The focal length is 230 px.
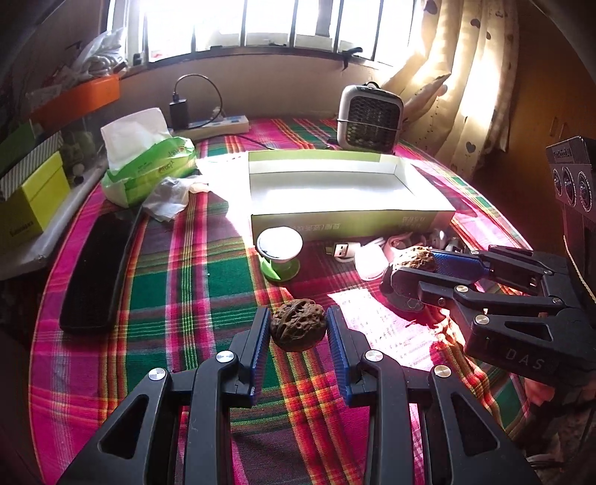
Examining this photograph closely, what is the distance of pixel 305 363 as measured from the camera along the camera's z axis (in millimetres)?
143

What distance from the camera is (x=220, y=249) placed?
206 mm

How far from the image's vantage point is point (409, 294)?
130 mm

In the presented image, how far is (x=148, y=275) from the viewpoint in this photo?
179mm

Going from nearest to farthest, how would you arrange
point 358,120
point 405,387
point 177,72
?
point 405,387 → point 358,120 → point 177,72

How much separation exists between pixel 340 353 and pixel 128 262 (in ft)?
0.705

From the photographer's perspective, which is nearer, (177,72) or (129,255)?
(129,255)

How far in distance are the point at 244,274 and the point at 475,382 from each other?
22.0 cm

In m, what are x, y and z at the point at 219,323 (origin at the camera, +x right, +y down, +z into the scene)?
(-0.058, 0.051, 0.157)

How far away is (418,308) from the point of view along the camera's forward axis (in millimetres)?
168

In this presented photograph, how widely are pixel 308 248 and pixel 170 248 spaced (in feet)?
0.451

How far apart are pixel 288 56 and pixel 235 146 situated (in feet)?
1.258

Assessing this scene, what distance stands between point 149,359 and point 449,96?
1.027 m

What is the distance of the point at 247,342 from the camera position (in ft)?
0.289

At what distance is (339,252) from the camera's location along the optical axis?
0.652ft

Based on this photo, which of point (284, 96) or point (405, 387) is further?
point (284, 96)

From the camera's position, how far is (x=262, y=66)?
1.557 feet

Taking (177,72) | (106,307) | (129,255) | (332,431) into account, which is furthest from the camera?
(177,72)

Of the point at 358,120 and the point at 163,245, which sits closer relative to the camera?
the point at 163,245

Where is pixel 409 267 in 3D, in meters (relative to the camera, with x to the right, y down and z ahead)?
(0.070, 0.008, 0.130)

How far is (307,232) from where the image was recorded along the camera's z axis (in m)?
0.206

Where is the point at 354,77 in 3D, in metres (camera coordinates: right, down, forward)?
(0.182, -0.558, 0.555)

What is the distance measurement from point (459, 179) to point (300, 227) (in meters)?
0.442
